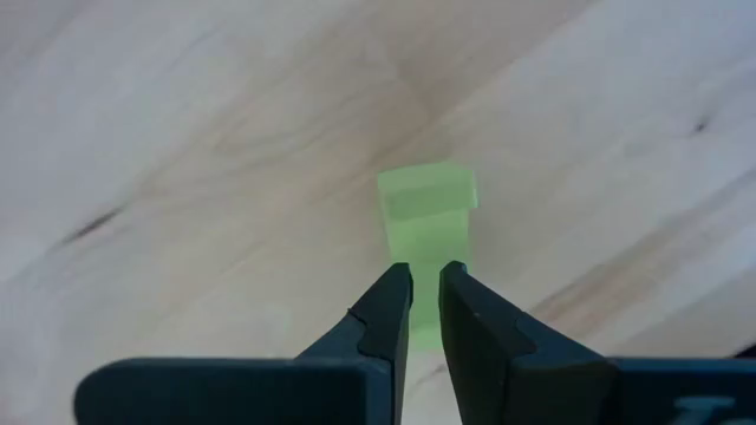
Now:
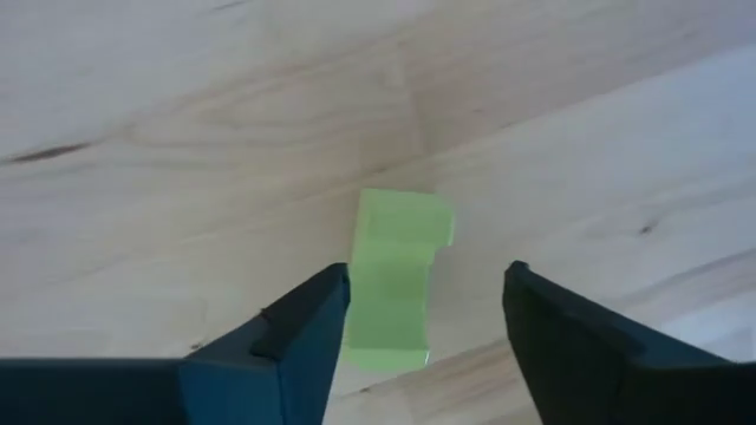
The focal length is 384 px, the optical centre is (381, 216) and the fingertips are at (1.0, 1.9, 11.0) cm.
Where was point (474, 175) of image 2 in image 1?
[486, 126]
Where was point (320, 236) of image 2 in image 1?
[355, 230]
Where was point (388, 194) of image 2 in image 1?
[404, 171]
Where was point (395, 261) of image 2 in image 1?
[429, 235]
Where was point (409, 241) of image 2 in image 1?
[436, 211]
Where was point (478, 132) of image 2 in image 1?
[476, 83]
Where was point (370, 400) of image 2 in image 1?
[446, 380]
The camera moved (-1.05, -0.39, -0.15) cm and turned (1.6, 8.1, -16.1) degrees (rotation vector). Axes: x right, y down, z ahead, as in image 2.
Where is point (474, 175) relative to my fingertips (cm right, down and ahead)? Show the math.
Same point in image 1: (486, 126)
Lens distortion: small
With the camera's turn undone = (486, 126) rotated by (-1.6, -8.1, 16.1) degrees = (448, 164)
Shift in x = 448 − 474 = -26 px
Pixels from centre = 448 − 381 = 67 px
Depth = (focal length × move right − pixels from centre × move ahead) ÷ shift = (384 × (-1.05) − 67 × (-0.15)) ÷ (-26) = (-403.2 − (-10.05)) ÷ (-26) = -393.15 ÷ (-26) = 15.1 cm
Right of the camera = (x − centre x) × depth ÷ focal length = (474 − 381) × 15.1 ÷ 384 = 3.7 cm
Down from the camera = (y − centre y) × depth ÷ focal length = (175 − 216) × 15.1 ÷ 384 = -1.6 cm
From the fingertips = (right, down, depth) − fingertips = (3.7, -1.6, 15.1) − (1.0, 1.9, 11.0) = (2.7, -3.5, 4.1) cm
Between the fingers? no
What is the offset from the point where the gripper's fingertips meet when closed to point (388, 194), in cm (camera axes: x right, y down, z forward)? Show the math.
Same point in image 1: (404, 171)
Lens distortion: small
With the camera's turn undone = (404, 171) rotated by (-1.6, -8.1, 16.1) degrees = (360, 182)
Shift in x = 360 − 388 = -28 px
Pixels from centre = 360 − 381 = -21 px
Depth = (focal length × move right − pixels from centre × move ahead) ÷ shift = (384 × (-1.05) − (-21) × (-0.15)) ÷ (-28) = (-403.2 − 3.15) ÷ (-28) = -406.35 ÷ (-28) = 14.5 cm
Right of the camera = (x − centre x) × depth ÷ focal length = (388 − 381) × 14.5 ÷ 384 = 0.3 cm
Down from the camera = (y − centre y) × depth ÷ focal length = (194 − 216) × 14.5 ÷ 384 = -0.8 cm
From the fingertips = (right, down, depth) − fingertips = (0.3, -0.8, 14.5) − (1.0, 1.9, 11.0) = (-0.7, -2.7, 3.5) cm
Between the fingers? no
